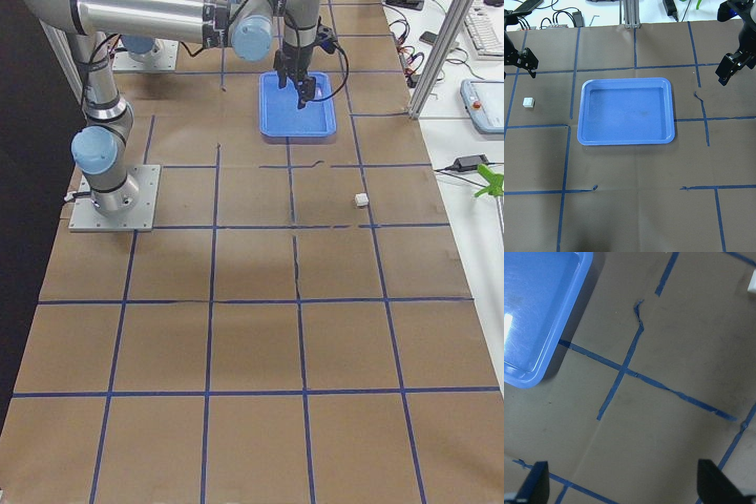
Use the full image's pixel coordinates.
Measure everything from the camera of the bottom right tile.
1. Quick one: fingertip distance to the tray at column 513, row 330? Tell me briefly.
Looks like 330 millimeters.
